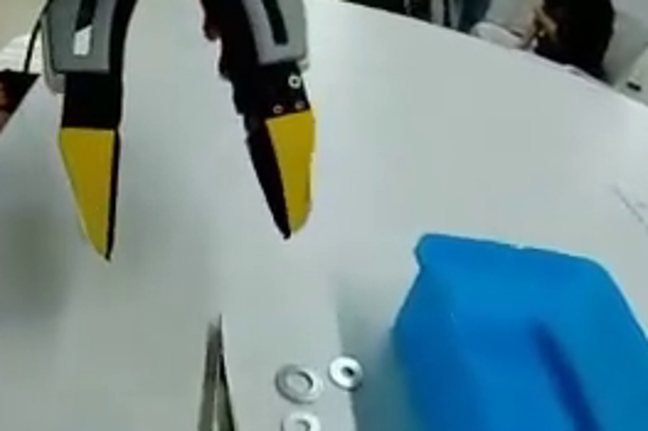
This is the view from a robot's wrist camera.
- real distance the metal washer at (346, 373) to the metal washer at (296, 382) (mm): 24
